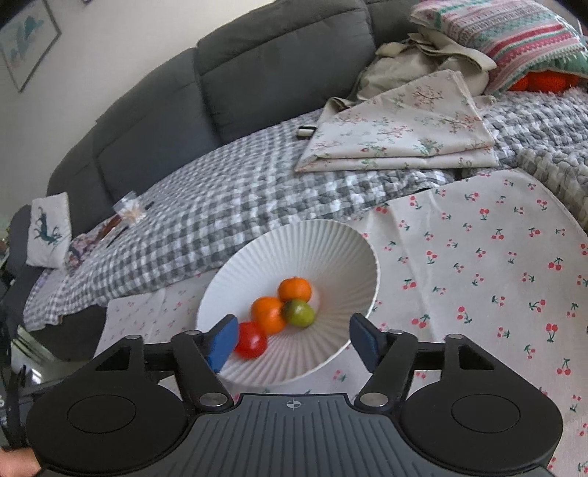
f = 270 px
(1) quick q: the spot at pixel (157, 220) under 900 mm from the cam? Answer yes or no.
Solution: yes
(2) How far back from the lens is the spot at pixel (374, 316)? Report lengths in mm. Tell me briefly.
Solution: Measured from the camera, the spot at pixel (374, 316) is 258 mm away.
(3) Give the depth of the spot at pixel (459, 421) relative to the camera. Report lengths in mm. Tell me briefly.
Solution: Relative to the camera, the spot at pixel (459, 421) sits at a depth of 43 mm.
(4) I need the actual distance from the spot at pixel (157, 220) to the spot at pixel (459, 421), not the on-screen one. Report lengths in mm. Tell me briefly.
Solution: Between the spot at pixel (157, 220) and the spot at pixel (459, 421), the distance is 587 mm.
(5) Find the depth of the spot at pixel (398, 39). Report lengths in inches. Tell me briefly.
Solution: The spot at pixel (398, 39) is at a depth of 22.2 in.
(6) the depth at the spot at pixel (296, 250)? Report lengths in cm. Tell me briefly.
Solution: The camera sees the spot at pixel (296, 250) at a depth of 34.2 cm.
